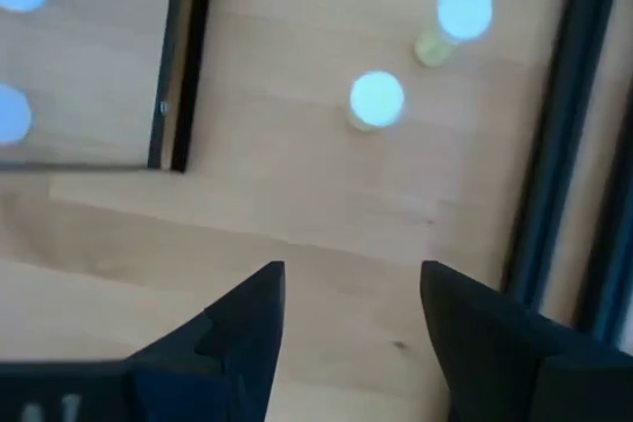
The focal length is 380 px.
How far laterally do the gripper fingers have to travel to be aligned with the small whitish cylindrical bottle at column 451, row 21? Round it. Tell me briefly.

Around 0.05 meters to the right.

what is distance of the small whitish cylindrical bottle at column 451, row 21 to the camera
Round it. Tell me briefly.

The camera is 0.18 meters from the small whitish cylindrical bottle at column 451, row 21.

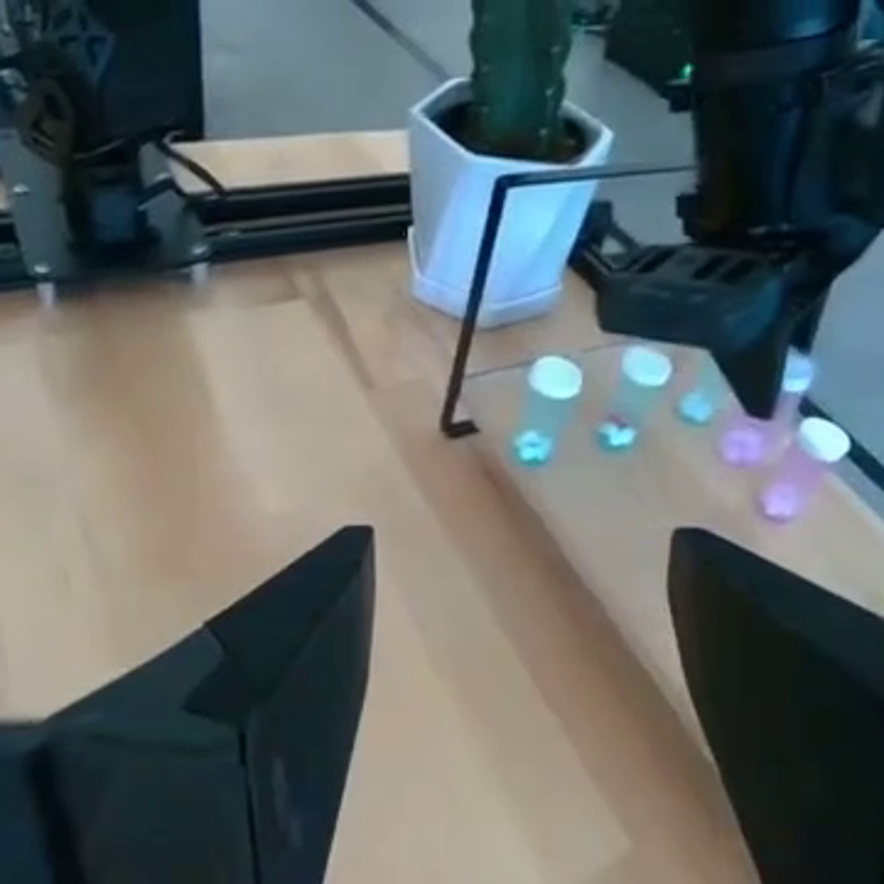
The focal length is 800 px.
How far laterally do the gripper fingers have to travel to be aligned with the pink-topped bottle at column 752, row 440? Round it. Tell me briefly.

Around 0.15 meters to the right.

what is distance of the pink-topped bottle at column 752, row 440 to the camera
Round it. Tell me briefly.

The camera is 0.40 meters from the pink-topped bottle at column 752, row 440.

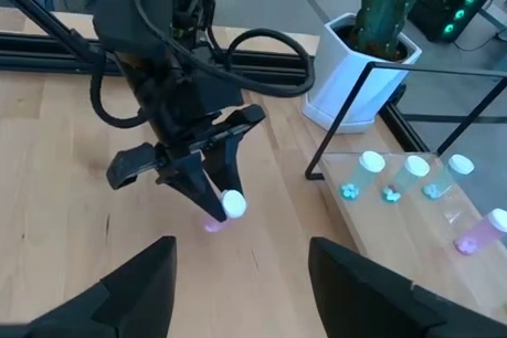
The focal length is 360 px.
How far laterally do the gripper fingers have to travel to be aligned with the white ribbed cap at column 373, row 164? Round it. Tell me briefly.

Around 0.17 meters to the right.

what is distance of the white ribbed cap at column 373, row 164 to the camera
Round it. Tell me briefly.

The camera is 0.40 meters from the white ribbed cap at column 373, row 164.

